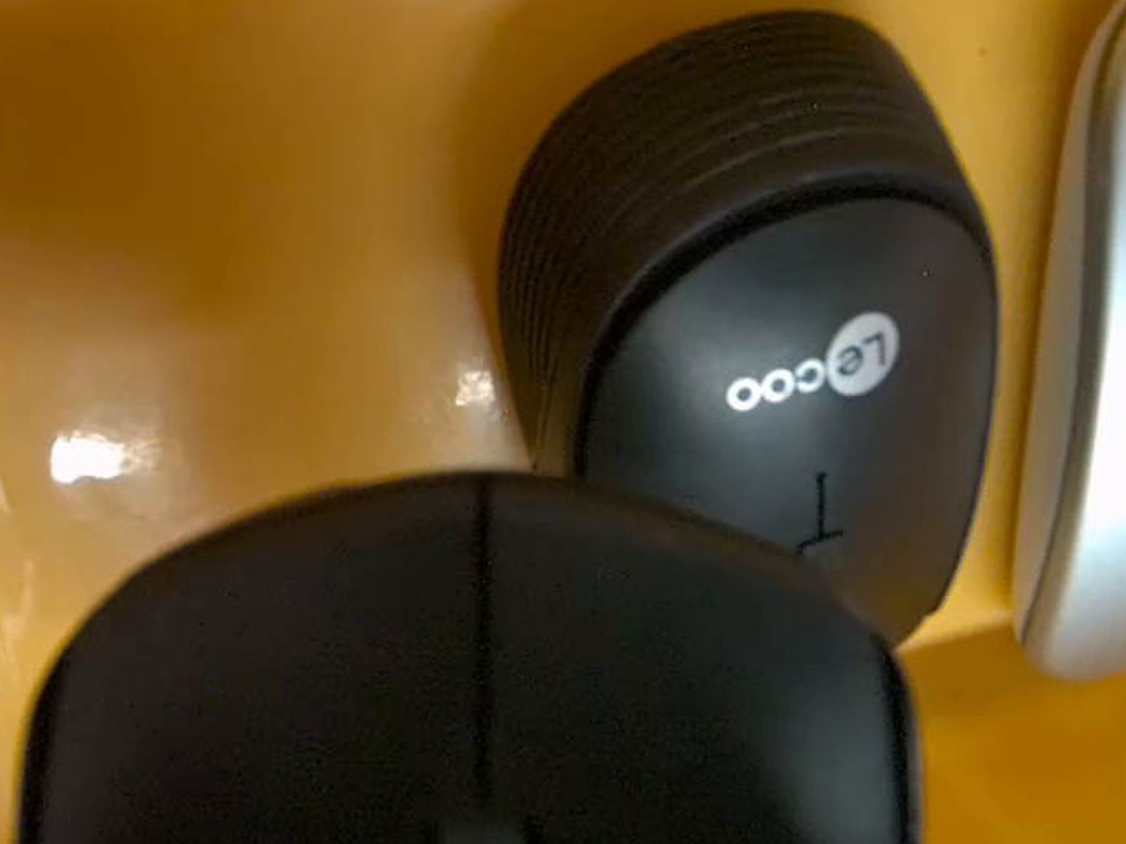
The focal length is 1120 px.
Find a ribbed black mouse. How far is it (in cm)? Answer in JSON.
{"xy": [750, 275], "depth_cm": 12.0}
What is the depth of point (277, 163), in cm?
13.3
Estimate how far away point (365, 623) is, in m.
0.067
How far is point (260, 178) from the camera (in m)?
0.134
